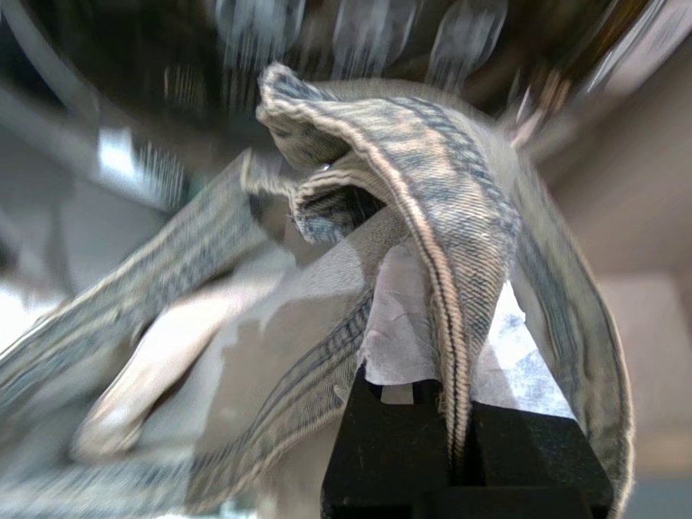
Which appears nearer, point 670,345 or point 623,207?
point 623,207

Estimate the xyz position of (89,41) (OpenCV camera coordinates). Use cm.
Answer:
(-15.5, -13.3, 32.2)

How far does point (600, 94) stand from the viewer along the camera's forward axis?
43.2 centimetres

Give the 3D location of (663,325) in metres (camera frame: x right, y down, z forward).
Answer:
(0.680, 0.141, 0.998)

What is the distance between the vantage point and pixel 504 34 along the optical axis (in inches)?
14.46

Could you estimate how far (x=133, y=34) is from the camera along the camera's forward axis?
0.321 metres

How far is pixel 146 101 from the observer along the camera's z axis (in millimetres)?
377

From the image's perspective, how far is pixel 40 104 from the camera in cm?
36.6

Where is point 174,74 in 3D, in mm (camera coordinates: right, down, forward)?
(-117, -127, 358)

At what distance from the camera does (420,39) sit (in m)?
0.357

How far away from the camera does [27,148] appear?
410mm

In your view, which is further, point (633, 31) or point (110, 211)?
point (110, 211)

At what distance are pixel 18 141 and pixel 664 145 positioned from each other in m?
0.614

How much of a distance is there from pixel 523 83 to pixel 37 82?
36.7cm

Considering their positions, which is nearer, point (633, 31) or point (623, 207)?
point (633, 31)

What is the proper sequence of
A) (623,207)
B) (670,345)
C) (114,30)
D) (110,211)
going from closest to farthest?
(114,30) → (110,211) → (623,207) → (670,345)

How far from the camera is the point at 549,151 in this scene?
511 mm

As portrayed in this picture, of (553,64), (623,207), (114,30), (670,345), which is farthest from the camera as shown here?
(670,345)

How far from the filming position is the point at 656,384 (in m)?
0.935

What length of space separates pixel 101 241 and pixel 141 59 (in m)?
0.288

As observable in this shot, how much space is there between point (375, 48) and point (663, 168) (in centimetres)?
41.1

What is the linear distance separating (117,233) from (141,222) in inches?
1.44

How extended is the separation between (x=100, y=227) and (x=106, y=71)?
24.0cm
